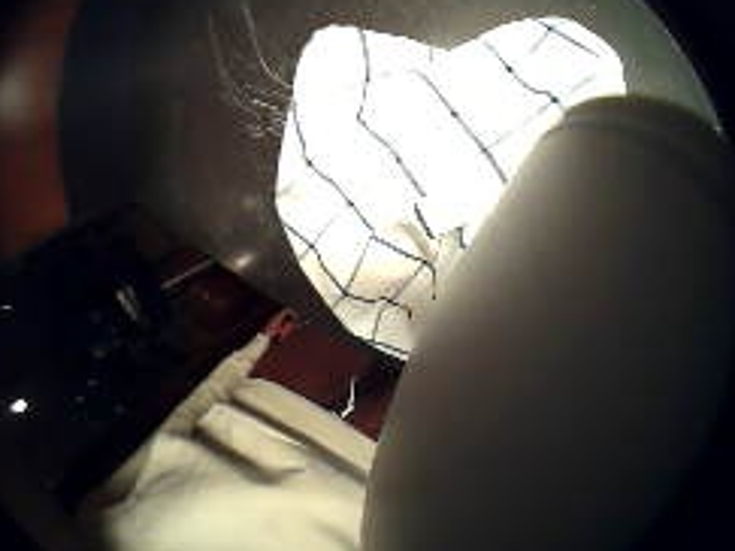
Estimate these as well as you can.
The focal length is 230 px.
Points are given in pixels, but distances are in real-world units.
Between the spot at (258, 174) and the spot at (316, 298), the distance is 7 inches.
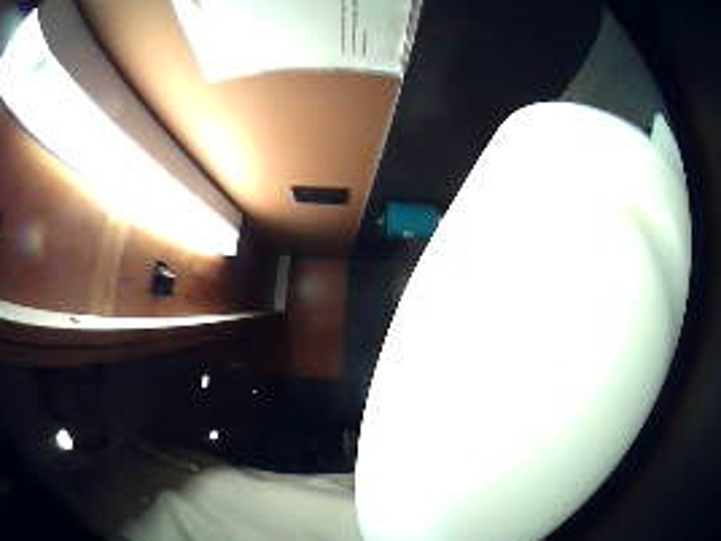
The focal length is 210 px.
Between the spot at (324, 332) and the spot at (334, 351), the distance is 5 inches.
